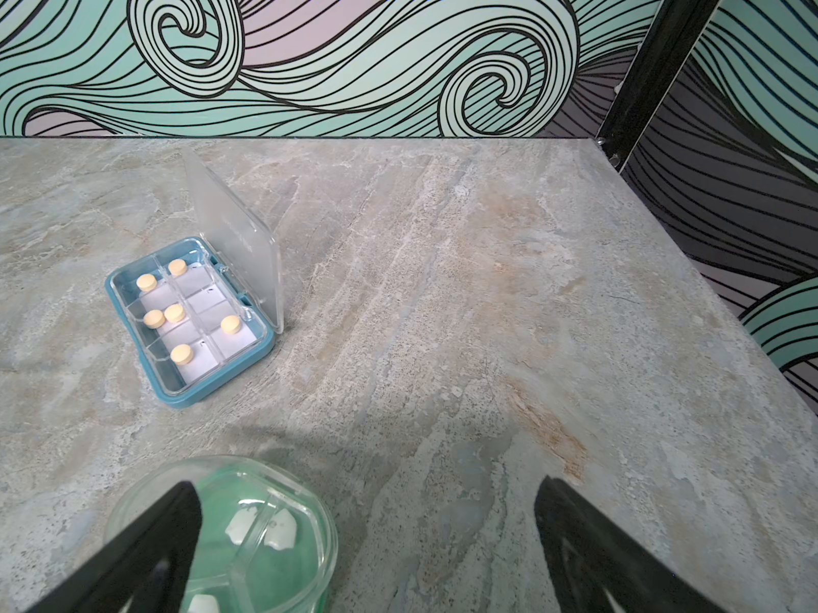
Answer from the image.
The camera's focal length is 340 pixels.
how far do the fingers have to go forward to get to the white pill at x=144, y=282
Measure in inches. Tell me briefly.
6.0 inches more.
So is the white pill at x=144, y=282 left of the fingers, or right of them? Tell me briefly.
Going by the photo, left.
